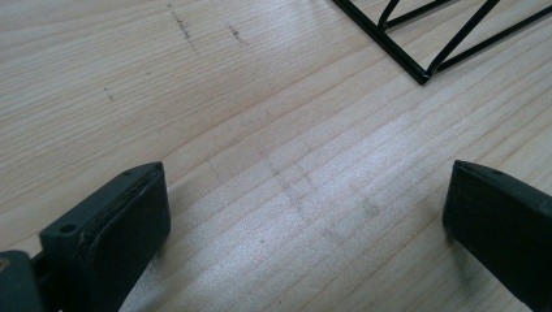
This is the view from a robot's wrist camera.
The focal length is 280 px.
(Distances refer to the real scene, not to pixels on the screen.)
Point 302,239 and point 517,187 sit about 5.9cm from each other.
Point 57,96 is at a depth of 12.2cm.
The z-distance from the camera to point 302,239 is 9.5cm.
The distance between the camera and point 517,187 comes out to 6.3cm.
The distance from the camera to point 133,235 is 6.7cm.
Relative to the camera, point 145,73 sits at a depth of 12.8cm.
